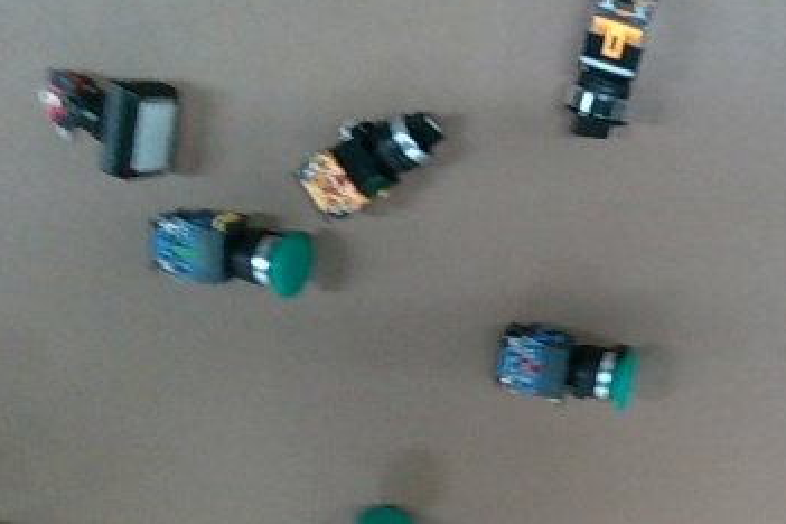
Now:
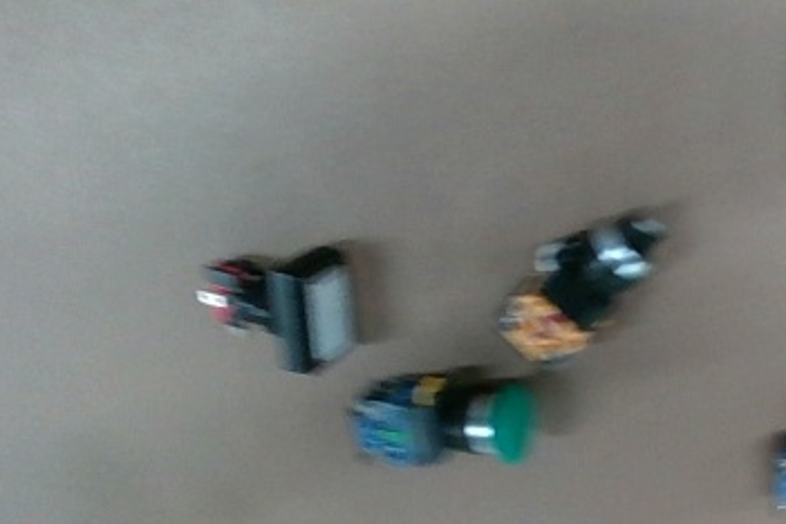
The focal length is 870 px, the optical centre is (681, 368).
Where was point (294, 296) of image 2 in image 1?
[126, 106]
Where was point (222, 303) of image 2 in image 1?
[58, 104]
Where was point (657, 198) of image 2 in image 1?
[446, 107]
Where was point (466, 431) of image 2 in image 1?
[252, 261]
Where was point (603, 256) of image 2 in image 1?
[396, 137]
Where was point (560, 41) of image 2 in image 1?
out of view
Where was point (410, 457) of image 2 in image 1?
[195, 274]
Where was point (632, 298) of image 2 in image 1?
[410, 182]
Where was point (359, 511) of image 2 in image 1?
[136, 328]
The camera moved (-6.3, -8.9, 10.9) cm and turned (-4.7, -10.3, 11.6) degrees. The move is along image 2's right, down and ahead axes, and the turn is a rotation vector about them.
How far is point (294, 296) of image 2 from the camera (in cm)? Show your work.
Same point in image 1: (126, 106)
Lens distortion: too large to triangulate
Depth: about 37.1 cm
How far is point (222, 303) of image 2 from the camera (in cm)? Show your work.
Same point in image 1: (58, 104)
Lens distortion: too large to triangulate
Depth: about 38.9 cm
